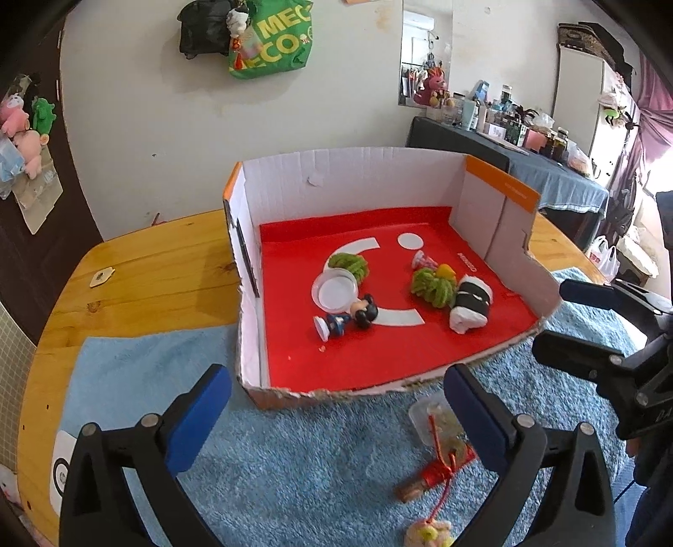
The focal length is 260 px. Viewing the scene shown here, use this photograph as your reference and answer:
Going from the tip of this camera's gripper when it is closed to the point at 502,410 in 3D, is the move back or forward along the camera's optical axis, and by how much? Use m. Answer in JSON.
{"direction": "back", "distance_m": 0.064}

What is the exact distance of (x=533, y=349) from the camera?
0.338 ft

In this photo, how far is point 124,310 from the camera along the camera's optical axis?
238mm

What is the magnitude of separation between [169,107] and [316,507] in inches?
54.64

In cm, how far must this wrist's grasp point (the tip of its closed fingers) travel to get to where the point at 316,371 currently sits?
6.0

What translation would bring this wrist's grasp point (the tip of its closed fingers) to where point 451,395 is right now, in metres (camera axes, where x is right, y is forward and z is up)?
(0.049, -0.034, -0.010)

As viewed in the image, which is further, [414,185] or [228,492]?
[414,185]

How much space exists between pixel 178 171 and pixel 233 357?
124.2 cm

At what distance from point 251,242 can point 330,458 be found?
0.207m

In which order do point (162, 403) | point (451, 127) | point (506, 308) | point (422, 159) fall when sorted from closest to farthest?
point (162, 403)
point (506, 308)
point (422, 159)
point (451, 127)

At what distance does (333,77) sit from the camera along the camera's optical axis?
0.880 m

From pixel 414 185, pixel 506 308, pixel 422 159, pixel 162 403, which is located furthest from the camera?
pixel 414 185

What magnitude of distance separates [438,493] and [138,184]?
1.539 metres

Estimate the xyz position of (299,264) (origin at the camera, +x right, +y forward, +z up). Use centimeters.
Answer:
(-4.1, 27.7, 3.1)

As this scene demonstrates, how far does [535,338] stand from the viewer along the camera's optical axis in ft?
0.334

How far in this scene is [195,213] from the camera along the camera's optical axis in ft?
3.836

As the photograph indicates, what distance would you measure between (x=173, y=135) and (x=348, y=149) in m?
1.149

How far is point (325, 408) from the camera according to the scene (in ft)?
0.559

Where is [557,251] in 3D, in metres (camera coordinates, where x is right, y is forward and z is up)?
(0.386, 0.327, 0.072)

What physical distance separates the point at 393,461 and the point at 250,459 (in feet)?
0.315

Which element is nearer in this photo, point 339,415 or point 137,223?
point 339,415

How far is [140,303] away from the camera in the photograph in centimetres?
24.7

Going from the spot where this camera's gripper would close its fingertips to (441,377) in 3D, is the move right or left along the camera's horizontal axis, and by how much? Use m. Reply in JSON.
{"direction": "right", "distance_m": 0.062}

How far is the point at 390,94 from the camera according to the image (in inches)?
38.87

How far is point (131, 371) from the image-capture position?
17.8 cm

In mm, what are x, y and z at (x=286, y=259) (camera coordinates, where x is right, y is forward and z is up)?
(-57, 282, 36)

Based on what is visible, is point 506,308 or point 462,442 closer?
point 462,442
